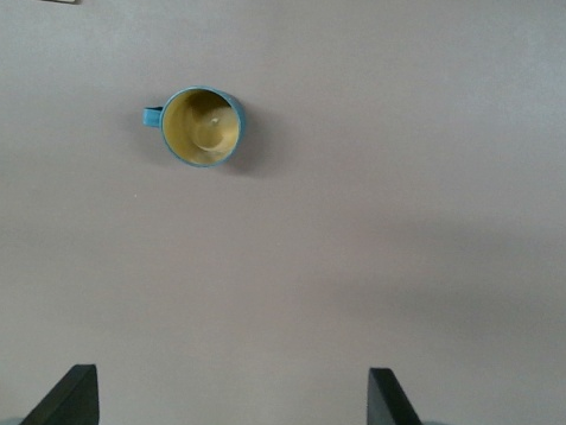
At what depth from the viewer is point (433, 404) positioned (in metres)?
0.651

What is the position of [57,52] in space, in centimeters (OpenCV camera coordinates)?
(-27.0, -19.1, 53.7)

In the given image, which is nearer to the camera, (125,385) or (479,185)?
(479,185)

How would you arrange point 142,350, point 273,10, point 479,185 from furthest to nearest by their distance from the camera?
point 142,350 > point 479,185 > point 273,10

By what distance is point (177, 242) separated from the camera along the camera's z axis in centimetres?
59.6

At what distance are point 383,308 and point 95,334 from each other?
1.306ft

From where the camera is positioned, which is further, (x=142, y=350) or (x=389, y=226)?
(x=142, y=350)

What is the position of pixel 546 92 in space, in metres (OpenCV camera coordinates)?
(0.309, -0.141, 0.544)

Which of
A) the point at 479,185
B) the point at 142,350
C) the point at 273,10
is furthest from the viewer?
the point at 142,350

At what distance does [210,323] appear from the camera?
0.624m

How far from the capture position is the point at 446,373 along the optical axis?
0.639 metres

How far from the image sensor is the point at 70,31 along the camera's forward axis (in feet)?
1.742

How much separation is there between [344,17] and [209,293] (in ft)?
1.257

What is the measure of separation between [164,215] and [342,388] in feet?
1.130

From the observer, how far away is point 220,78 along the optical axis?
21.42 inches

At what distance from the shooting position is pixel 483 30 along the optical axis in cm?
52.8

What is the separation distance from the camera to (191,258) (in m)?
0.601

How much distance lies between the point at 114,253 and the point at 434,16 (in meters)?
0.489

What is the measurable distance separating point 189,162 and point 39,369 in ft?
1.308

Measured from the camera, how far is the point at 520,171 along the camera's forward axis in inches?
22.38

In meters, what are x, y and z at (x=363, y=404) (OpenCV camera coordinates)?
(0.114, 0.272, 0.653)

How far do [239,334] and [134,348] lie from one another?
0.150 meters

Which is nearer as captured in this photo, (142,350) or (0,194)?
(0,194)
